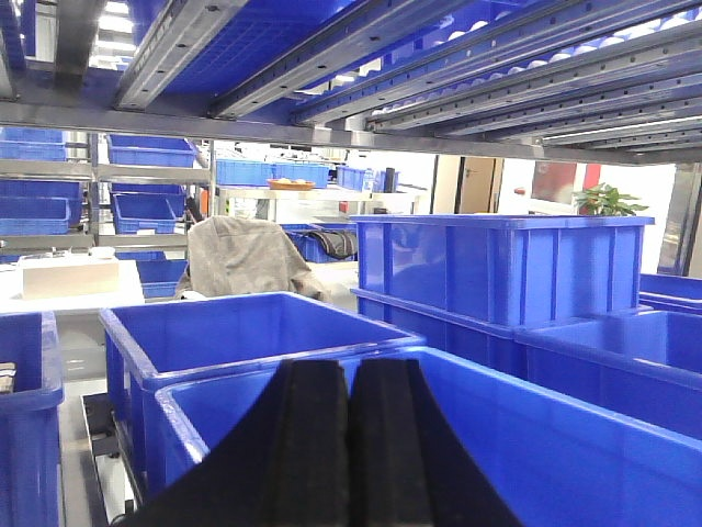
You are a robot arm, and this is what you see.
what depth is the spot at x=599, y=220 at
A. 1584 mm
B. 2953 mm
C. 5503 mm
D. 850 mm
D. 850 mm
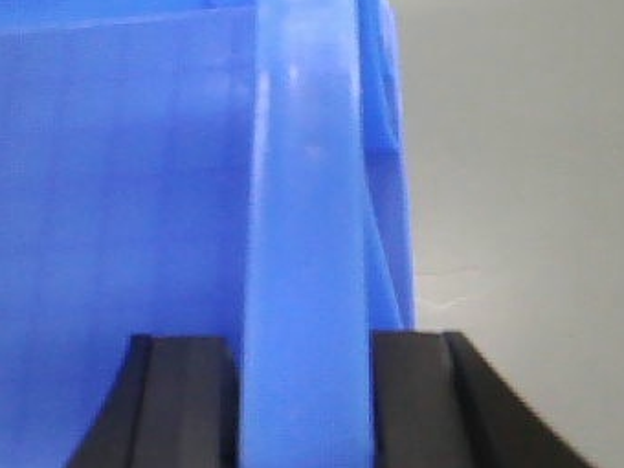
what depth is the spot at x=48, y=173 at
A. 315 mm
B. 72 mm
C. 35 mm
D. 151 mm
A. 315 mm
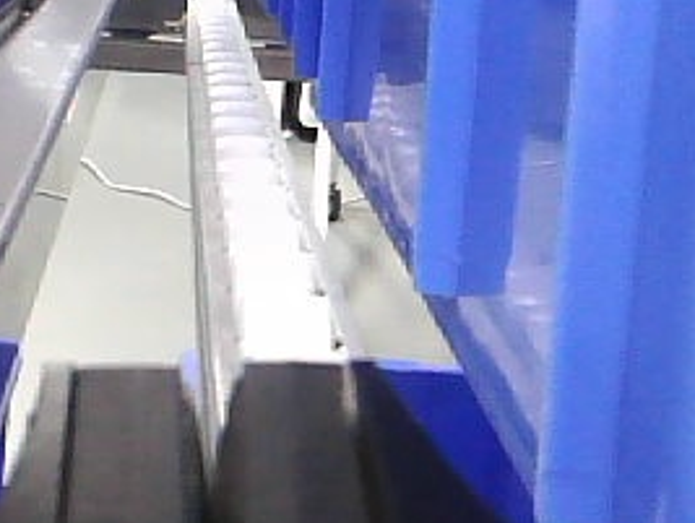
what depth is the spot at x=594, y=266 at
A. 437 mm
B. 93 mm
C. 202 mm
C. 202 mm
